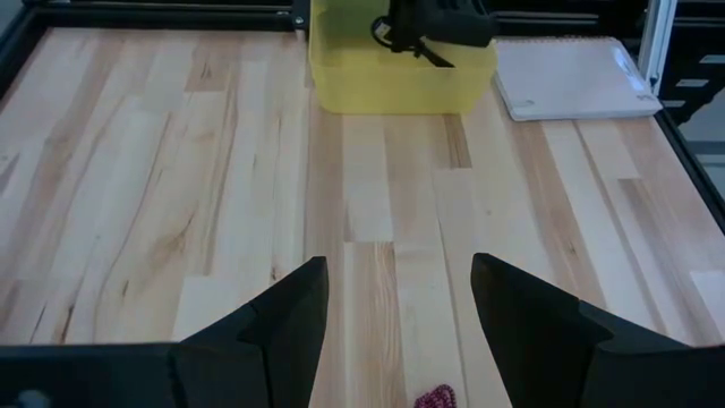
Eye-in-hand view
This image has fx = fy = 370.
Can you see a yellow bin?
yep
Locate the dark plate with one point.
I don't see any dark plate in this image.
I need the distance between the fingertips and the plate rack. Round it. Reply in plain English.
I can't find the plate rack in this picture.
